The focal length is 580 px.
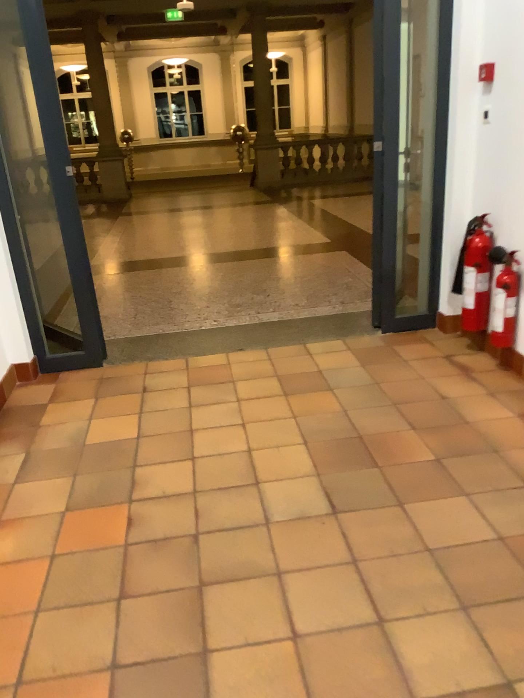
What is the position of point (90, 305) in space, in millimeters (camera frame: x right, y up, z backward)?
(-989, 208, -3344)

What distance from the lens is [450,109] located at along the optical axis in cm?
329

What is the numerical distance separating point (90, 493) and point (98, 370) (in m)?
1.26

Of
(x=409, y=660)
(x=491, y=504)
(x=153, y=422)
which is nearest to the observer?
(x=409, y=660)

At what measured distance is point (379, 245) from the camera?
159 inches

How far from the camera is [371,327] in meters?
3.82

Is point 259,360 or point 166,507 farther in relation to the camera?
point 259,360

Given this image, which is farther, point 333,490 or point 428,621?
point 333,490

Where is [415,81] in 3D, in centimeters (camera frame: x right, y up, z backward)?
(105, 178, -395)

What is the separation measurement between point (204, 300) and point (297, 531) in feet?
9.43

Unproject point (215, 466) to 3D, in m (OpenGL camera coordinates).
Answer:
(-0.19, -0.53, -2.45)

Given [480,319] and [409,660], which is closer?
[409,660]

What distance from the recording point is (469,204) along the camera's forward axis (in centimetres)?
331

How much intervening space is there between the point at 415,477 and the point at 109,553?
1184 millimetres

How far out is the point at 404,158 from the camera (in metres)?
4.12

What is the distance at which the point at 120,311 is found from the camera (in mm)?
4535

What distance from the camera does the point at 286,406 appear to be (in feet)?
9.53

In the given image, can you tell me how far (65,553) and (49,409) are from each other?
118 centimetres

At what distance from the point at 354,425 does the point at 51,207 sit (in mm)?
2101

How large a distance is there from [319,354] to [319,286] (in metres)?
1.41

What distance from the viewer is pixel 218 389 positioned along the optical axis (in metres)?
3.14

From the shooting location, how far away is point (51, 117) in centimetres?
307

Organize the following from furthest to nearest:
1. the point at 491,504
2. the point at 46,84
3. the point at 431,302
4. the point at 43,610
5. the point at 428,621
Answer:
the point at 431,302 > the point at 46,84 > the point at 491,504 > the point at 43,610 > the point at 428,621
